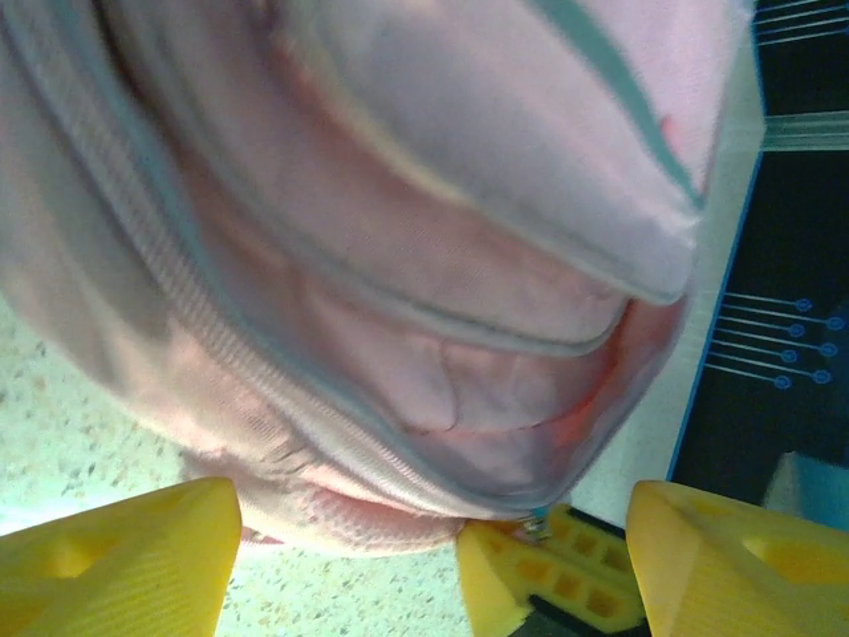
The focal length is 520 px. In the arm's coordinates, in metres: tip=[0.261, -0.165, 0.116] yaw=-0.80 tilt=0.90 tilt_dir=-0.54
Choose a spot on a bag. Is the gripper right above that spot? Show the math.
Bag: pixel (366, 244)
Spot straight below the gripper: (315, 447)
Gap right in the picture ≈ 0.026 m
Gap up in the picture ≈ 0.041 m
Picture right, in the arm's axes = (cos(yaw), sin(yaw)) = (cos(-0.80), sin(-0.80)) = (0.697, -0.717)
Picture up, in the arm's axes = (-sin(yaw), cos(yaw)) = (0.717, 0.697)
Move = gap right × picture right + gap up × picture up = 0.026 × (0.697, -0.717) + 0.041 × (0.717, 0.697) = (0.048, 0.010) m
Target = tip + move = (0.261, -0.165) + (0.048, 0.010) = (0.309, -0.155) m
Length of the move = √(0.048² + 0.010²) = 0.049 m
Lined up (within 0.02 m)? 0.049 ≥ 0.02, so no
